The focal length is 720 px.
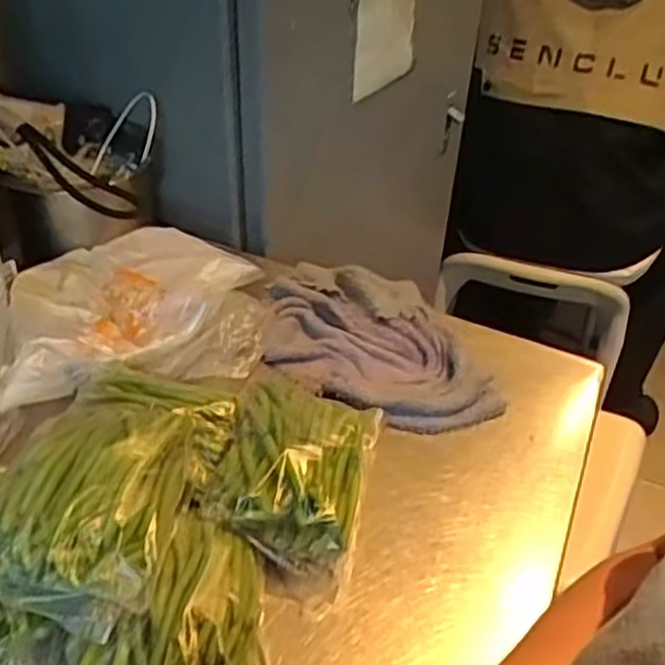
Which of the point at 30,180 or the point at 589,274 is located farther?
the point at 589,274

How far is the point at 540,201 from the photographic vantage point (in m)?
1.226

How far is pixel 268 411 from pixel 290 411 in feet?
0.053

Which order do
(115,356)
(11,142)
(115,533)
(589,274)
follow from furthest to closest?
(589,274) → (11,142) → (115,356) → (115,533)

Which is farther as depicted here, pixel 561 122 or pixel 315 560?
pixel 561 122

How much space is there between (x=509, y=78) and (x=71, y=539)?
1.053 m

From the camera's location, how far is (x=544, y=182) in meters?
1.189

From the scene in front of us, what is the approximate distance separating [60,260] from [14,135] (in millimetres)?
111

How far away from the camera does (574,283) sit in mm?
1266

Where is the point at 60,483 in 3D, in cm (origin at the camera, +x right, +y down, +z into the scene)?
(-15.3, 8.4, 40.7)

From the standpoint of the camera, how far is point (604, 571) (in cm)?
38.1

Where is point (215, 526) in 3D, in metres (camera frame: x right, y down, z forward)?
(-0.073, 0.121, 0.450)

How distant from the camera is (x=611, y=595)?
1.208 feet

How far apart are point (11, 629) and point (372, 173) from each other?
0.898m

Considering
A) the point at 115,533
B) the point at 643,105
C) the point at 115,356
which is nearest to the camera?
the point at 115,533

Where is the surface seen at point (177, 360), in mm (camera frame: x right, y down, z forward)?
(-126, 23, 589)

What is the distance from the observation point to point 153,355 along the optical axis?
0.579 m

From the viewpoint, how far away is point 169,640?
385 millimetres

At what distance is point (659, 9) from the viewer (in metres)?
1.116

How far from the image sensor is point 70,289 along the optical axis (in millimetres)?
609

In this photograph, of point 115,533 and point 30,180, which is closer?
point 115,533

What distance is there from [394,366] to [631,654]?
1.350ft

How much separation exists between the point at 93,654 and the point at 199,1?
23.14 inches
